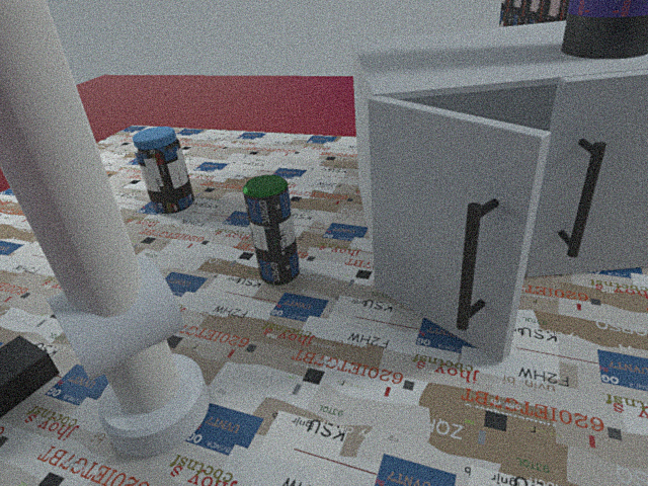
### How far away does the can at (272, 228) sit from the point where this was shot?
approximately 54.3 centimeters

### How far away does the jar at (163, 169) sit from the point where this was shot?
approximately 73.5 centimeters

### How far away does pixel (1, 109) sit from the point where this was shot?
approximately 24.6 centimeters

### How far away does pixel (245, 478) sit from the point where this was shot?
approximately 38.3 centimeters

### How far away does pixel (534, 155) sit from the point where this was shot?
approximately 34.0 centimeters

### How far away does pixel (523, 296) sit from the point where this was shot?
approximately 53.7 centimeters

